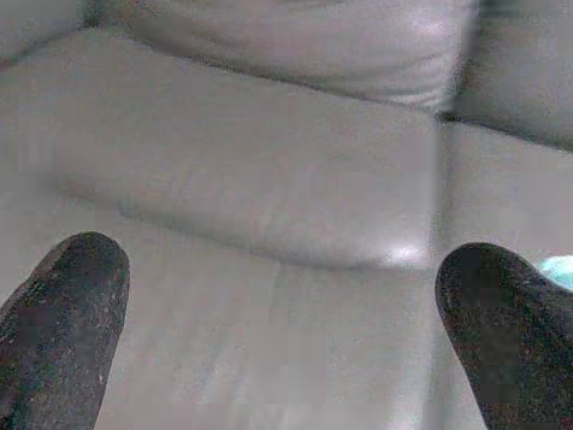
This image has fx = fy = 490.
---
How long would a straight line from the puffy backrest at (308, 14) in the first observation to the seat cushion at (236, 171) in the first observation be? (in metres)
0.251 meters
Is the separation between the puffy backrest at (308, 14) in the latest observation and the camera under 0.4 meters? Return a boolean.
false
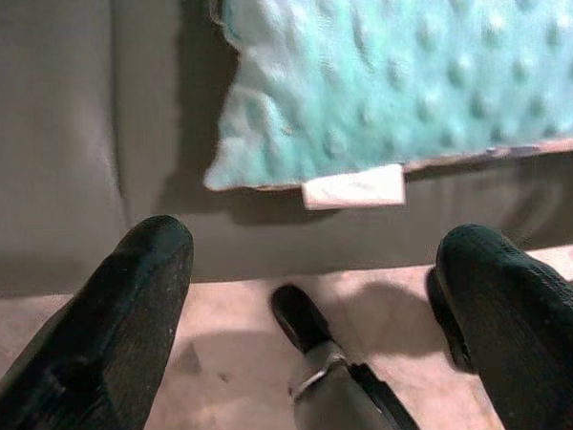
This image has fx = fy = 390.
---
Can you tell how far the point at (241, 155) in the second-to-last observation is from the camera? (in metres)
0.564 meters
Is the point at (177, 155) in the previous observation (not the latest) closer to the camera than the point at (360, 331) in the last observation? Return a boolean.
true
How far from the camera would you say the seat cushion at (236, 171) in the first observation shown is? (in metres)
0.544 meters
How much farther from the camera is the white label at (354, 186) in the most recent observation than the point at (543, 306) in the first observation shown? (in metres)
0.133 meters
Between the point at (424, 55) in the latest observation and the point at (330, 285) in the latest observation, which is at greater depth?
the point at (330, 285) in the latest observation
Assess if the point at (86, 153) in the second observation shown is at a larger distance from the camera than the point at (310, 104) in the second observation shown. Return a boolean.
true
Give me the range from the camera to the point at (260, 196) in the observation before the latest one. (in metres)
0.525 meters
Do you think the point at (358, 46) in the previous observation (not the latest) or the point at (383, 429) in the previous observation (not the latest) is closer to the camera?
the point at (383, 429) in the previous observation (not the latest)
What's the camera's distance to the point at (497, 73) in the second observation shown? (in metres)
0.183 meters
